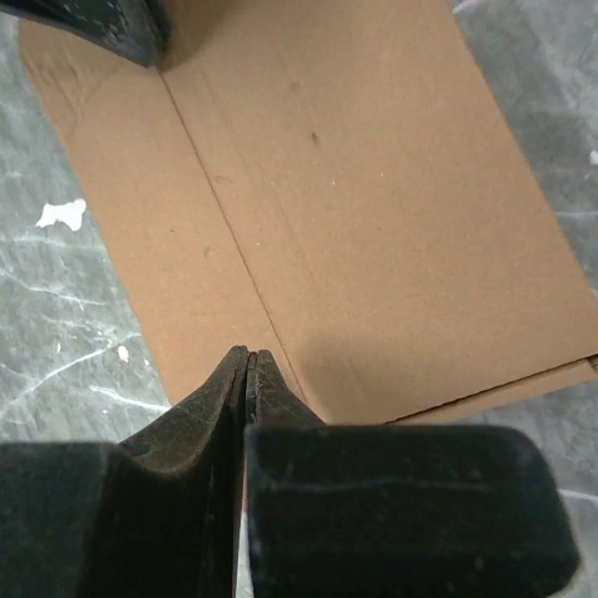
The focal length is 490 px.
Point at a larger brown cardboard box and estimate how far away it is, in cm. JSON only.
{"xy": [312, 191], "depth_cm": 15.5}
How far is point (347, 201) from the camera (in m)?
0.151
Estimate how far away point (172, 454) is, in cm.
7.2
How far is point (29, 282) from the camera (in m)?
0.285
